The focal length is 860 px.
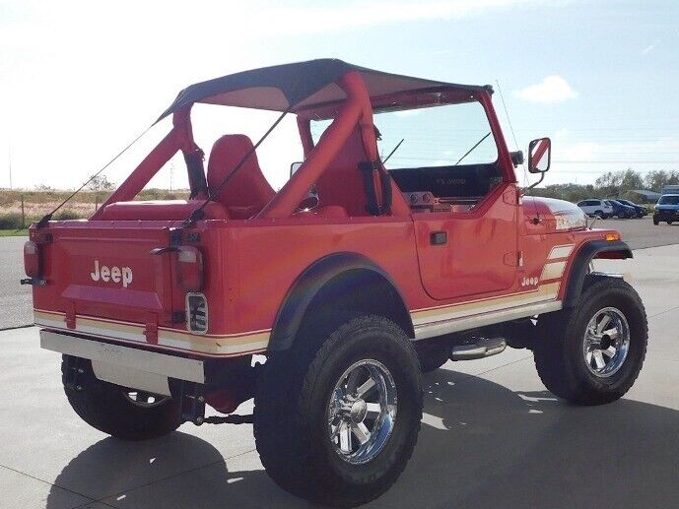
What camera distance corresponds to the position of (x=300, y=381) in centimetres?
387

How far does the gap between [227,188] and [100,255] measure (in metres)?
0.88

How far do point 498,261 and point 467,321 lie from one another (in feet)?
1.53

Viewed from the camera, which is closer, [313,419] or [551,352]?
[313,419]

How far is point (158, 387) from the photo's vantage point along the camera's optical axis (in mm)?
4032

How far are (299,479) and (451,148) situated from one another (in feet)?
8.84

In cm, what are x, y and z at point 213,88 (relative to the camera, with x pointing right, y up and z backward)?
(-75, 99, -521)

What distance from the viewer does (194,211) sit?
3936 mm

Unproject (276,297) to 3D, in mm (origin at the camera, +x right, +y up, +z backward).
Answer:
(-286, -198, -3888)

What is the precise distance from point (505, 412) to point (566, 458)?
1111 mm

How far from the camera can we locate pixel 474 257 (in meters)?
5.07

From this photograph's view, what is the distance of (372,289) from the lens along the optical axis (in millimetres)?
4443

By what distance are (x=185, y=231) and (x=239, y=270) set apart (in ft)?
0.94

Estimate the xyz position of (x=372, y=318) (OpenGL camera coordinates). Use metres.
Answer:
(0.16, -0.32, -4.21)

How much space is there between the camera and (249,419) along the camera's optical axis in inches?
164

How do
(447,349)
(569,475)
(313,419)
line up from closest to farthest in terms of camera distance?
(313,419) < (569,475) < (447,349)

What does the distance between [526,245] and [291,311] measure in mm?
2163

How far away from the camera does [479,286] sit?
5132 mm

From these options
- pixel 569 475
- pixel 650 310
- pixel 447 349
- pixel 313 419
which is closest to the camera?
pixel 313 419

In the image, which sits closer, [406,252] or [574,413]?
[406,252]

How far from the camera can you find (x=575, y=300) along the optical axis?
19.3 ft

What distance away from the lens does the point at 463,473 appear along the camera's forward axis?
4606mm
